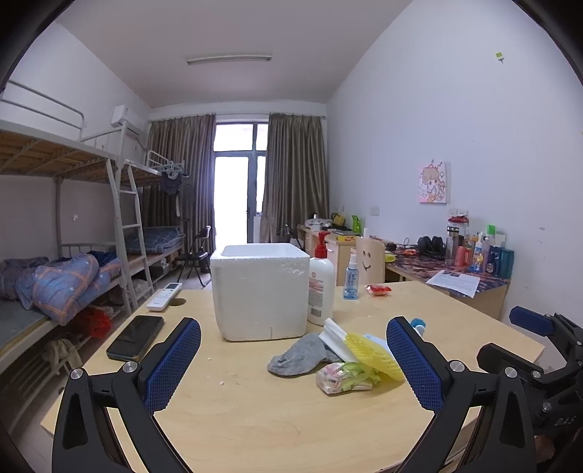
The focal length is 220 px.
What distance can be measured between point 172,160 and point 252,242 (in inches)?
83.09

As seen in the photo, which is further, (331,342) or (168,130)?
(168,130)

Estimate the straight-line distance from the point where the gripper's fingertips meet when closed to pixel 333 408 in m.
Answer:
0.203

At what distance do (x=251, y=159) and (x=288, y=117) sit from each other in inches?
40.12

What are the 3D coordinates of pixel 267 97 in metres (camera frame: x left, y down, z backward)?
(0.470, -2.828, -3.327)

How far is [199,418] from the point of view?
20.2 centimetres

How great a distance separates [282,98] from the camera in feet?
11.046

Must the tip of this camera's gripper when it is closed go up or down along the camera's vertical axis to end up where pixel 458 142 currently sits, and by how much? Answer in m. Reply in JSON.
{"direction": "up", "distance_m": 0.758}

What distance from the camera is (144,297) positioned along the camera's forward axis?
2079mm

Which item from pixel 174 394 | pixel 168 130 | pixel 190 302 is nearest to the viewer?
pixel 174 394

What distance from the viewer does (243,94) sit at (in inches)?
125.14

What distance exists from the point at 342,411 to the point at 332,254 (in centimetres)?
180.8

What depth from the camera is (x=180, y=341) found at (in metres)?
0.083

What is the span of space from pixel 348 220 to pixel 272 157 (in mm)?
1723

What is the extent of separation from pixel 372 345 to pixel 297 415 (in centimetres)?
13.2

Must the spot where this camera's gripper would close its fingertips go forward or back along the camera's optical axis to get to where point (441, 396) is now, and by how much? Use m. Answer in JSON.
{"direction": "back", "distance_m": 0.078}

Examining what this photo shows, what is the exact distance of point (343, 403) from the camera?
0.244 metres

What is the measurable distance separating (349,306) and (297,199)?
11.050ft

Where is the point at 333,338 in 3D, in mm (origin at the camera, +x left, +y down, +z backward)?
(-66, 137, -341)

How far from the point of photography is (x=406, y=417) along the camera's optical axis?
0.663 feet

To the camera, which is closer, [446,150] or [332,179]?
[446,150]

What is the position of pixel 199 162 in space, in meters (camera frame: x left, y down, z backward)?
(1.602, -1.566, -3.394)

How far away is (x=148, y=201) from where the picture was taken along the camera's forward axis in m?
3.333

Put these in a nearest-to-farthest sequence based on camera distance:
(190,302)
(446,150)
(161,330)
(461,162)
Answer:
(161,330)
(190,302)
(461,162)
(446,150)

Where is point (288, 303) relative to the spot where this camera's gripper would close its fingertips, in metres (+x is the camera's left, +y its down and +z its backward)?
(0.008, 0.056, -0.267)

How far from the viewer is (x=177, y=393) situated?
0.237 metres

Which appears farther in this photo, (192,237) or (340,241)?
(192,237)
